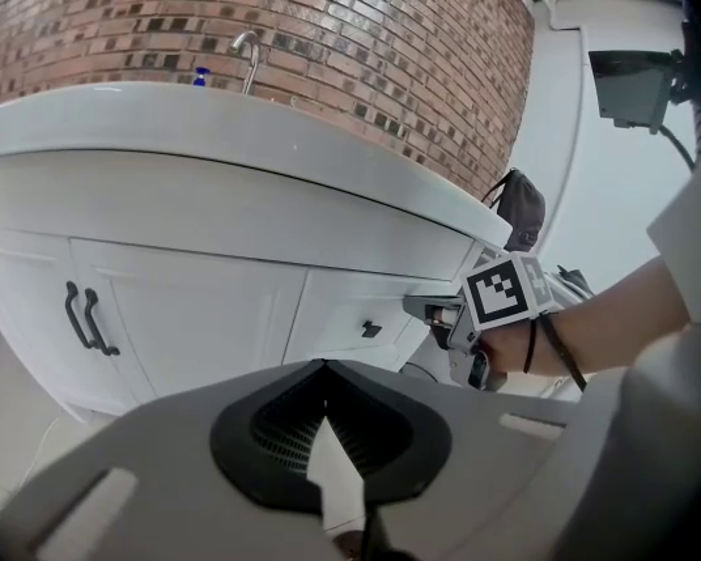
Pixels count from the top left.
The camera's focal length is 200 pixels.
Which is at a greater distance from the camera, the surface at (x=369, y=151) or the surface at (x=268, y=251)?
It's the surface at (x=268, y=251).

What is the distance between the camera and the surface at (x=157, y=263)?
Roughly 5.9 inches from the viewpoint.

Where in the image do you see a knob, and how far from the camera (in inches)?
(x=368, y=327), 13.3 inches

